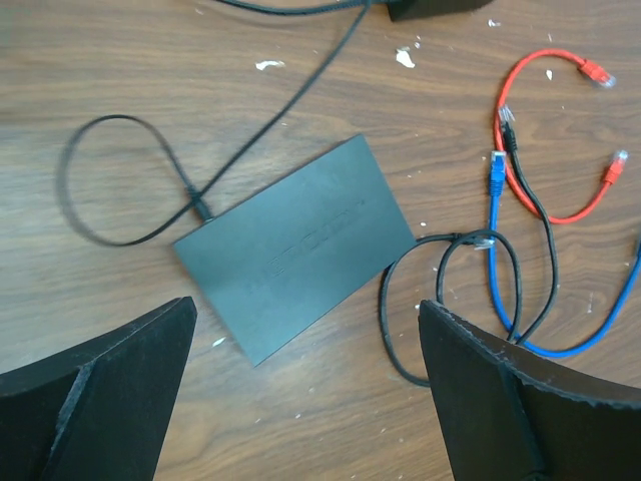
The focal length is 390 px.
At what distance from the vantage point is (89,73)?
0.242m

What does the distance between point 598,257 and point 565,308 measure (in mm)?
80

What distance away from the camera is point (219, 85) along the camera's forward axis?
0.274 metres

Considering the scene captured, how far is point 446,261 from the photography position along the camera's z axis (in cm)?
34.2

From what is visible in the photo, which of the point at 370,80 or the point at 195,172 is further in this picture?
the point at 370,80

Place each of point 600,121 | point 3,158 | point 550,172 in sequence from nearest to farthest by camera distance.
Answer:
point 3,158 < point 550,172 < point 600,121

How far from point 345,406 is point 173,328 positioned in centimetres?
23.2

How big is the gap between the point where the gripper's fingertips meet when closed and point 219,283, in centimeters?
12.2

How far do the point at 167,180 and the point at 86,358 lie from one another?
0.642 ft

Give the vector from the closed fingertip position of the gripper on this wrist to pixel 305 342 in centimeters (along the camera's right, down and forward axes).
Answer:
(-0.8, 5.2, 15.7)

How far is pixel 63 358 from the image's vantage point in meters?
0.086

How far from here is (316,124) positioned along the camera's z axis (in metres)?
0.305

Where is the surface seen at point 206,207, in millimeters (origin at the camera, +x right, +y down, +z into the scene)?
(-82, -24, 265)

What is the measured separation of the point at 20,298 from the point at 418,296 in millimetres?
289

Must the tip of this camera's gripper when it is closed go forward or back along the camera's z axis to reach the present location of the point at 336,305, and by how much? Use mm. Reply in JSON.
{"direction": "forward", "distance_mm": 138}

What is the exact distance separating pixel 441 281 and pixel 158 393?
27.6 cm

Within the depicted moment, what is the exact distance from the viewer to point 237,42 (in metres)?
0.279

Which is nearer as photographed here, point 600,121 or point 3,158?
point 3,158

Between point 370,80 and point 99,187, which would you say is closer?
point 99,187

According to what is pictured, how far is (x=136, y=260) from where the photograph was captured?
0.255 metres

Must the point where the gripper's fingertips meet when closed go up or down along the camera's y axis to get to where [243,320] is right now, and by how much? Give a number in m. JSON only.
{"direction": "down", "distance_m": 0.027}

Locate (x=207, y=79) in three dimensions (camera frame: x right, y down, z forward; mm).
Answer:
(-83, -115, 271)

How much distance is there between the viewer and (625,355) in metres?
0.479

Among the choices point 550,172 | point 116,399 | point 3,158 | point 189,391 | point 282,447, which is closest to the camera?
point 116,399

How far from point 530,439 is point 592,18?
539 mm

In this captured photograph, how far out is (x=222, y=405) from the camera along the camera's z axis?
0.280m

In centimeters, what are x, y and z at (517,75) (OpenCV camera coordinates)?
(19.3, -17.0, 39.2)
